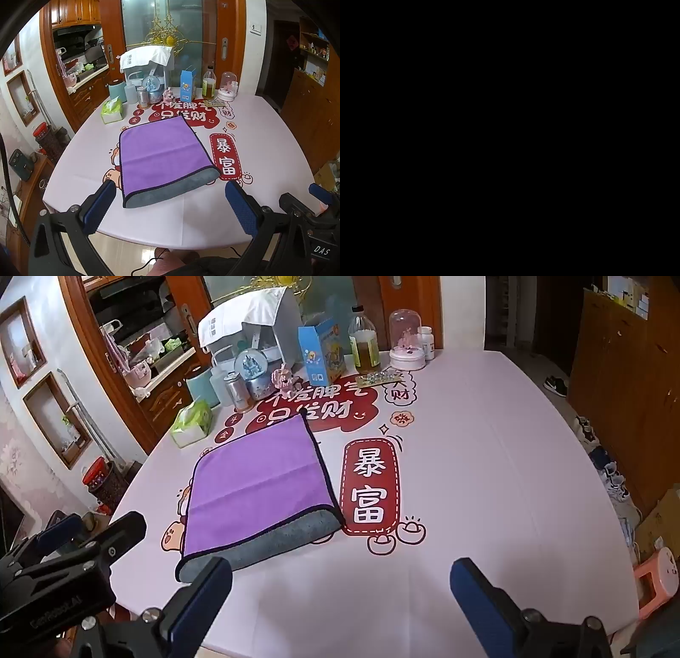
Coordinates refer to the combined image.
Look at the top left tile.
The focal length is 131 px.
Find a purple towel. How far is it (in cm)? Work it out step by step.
Pixel: (157, 152)
Edge pixels: (120, 171), (204, 147)
Size in the image = sqrt((204 - 120)^2 + (171 - 147)^2) = 87 px
Physical size ≈ 29.6 cm
Distance from the camera = focal length * physical size / size in the image = 131 * 29.6 / 87 = 44.6 cm
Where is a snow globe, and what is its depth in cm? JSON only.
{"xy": [152, 87], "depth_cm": 63.7}
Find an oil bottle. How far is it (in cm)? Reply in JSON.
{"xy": [208, 84], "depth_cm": 63.2}
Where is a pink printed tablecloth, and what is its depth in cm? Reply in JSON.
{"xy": [265, 148], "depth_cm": 43.3}
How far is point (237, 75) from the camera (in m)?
0.723
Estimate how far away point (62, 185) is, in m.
0.348
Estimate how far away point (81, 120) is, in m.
1.363
